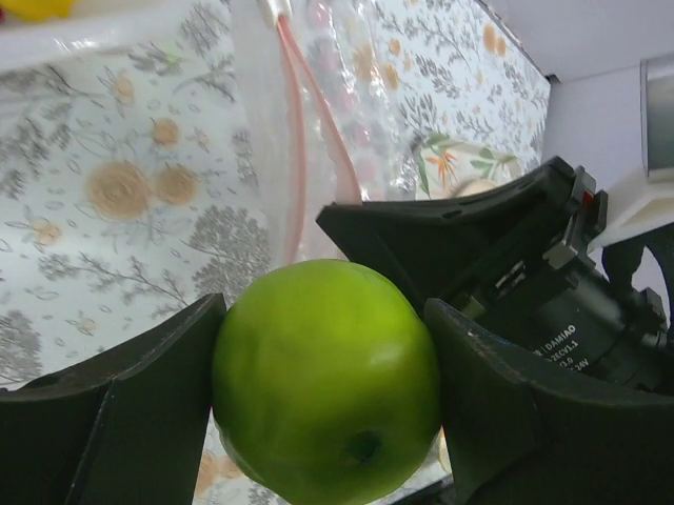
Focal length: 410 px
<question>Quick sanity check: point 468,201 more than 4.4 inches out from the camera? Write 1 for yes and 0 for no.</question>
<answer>1</answer>
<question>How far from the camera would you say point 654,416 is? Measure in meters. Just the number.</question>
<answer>0.044</answer>
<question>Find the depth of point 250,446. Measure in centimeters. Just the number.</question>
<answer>10.4</answer>
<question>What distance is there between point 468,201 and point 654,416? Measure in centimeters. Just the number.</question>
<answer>16.0</answer>
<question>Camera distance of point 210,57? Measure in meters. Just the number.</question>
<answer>0.320</answer>
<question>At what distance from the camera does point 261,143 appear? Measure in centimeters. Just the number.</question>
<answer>36.0</answer>
